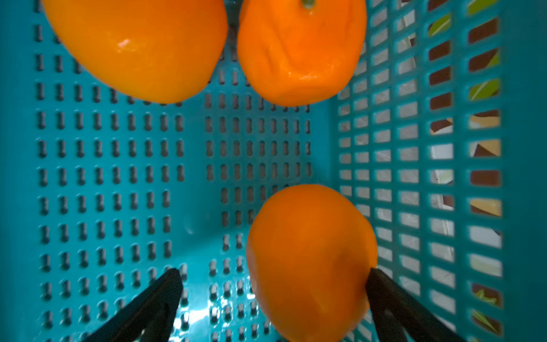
the teal basket near 118,166 left/right of gripper: left
fingertip plane to the teal basket near 118,166: 41 millimeters
the teal basket near 118,166 vertical misalignment, end effector frame: 38 millimeters up
